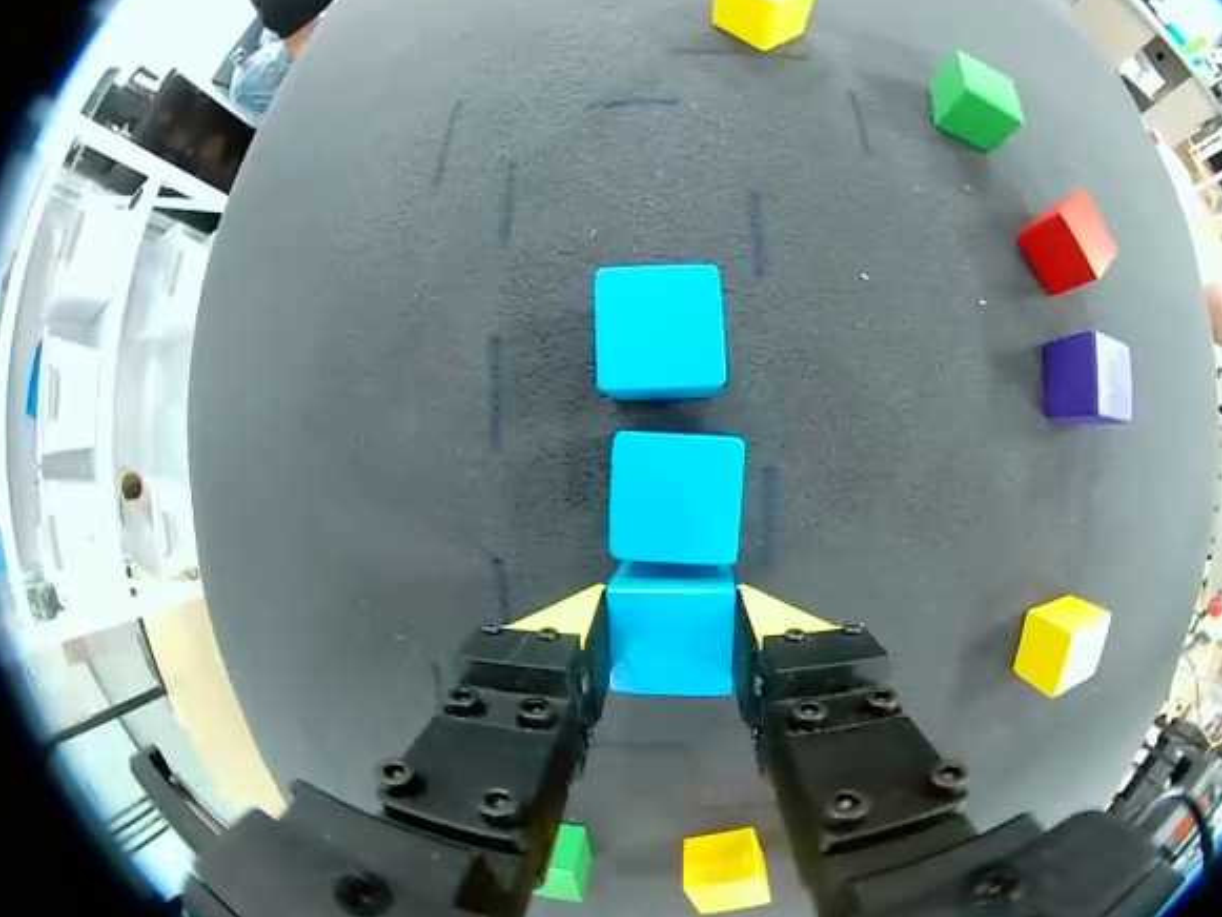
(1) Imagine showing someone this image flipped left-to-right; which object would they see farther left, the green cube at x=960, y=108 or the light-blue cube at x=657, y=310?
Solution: the green cube
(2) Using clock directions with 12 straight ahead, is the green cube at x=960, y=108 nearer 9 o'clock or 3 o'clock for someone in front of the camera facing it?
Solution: 9 o'clock
